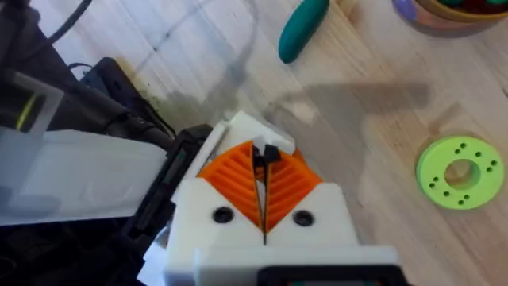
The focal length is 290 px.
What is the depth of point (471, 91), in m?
0.341
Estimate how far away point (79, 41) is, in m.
0.431
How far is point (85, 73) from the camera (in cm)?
43.3
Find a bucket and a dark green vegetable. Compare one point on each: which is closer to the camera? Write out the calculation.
Bucket: at (452, 12), depth: about 24.9 cm
Dark green vegetable: at (302, 28), depth: about 33.8 cm
Depths: 24.9 < 33.8
Answer: bucket
